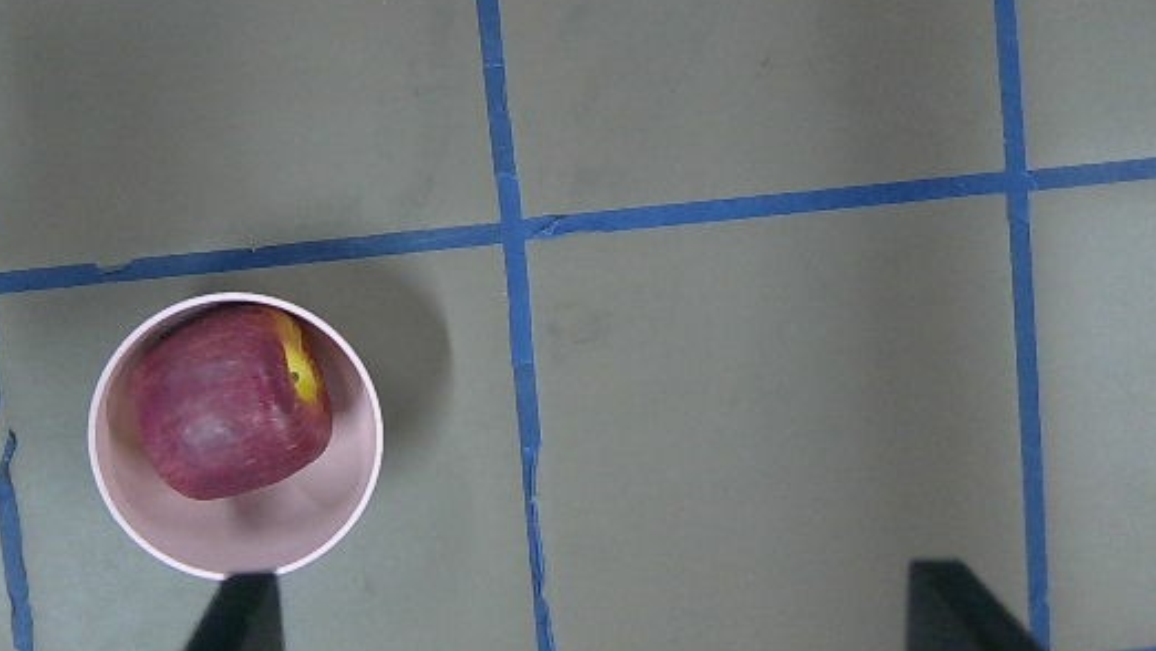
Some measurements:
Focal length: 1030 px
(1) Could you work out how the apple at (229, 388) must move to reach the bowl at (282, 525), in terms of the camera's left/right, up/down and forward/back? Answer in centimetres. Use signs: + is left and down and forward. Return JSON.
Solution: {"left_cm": -1.1, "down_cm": 6.7, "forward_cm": 4.4}
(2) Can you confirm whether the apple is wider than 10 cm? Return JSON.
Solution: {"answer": false}
